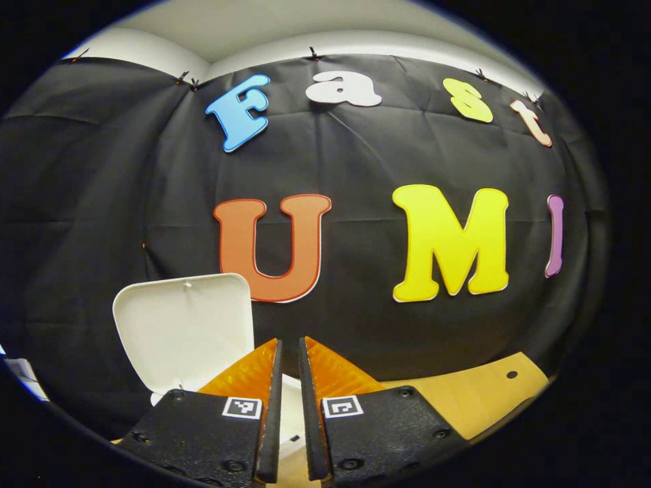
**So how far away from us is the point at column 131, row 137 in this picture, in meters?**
The point at column 131, row 137 sits 0.398m from the camera.

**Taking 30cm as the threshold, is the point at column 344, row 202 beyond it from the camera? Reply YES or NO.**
YES

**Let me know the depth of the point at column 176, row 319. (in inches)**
In camera coordinates, the point at column 176, row 319 has a depth of 6.9in.

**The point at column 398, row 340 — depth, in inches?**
Along the camera's viewing axis, the point at column 398, row 340 is 17.8in out.

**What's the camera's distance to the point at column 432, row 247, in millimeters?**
In camera coordinates, the point at column 432, row 247 has a depth of 435mm.

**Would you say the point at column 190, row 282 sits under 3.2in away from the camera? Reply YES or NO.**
NO

